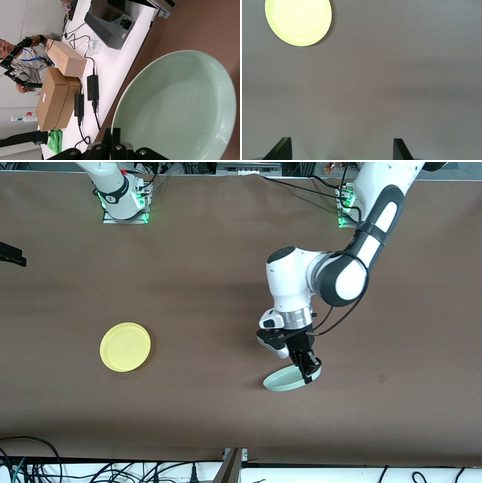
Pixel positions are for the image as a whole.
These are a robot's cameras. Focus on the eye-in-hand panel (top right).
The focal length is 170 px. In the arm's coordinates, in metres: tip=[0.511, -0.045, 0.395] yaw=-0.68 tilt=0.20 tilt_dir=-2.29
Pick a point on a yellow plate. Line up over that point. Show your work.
Yellow plate: pixel (298, 10)
Spot straight below the gripper: (352, 59)
Offset right in the image ≈ -0.152 m
Offset up in the image ≈ 0.146 m
Image right, in the arm's axes = (cos(yaw), sin(yaw)) = (cos(-0.68), sin(-0.68)) = (0.778, -0.629)
Image up, in the arm's axes = (-sin(yaw), cos(yaw)) = (0.629, 0.778)
Move = offset right · image right + offset up · image up = -0.152 · (0.778, -0.629) + 0.146 · (0.629, 0.778) = (-0.026, 0.209) m
Target = tip + move = (0.511, -0.045) + (-0.026, 0.209) = (0.485, 0.164) m
Length of the move = √((-0.026)² + 0.209²) = 0.211 m
Lined up before moving (within 0.02 m)? 0.211 ≥ 0.02, so no
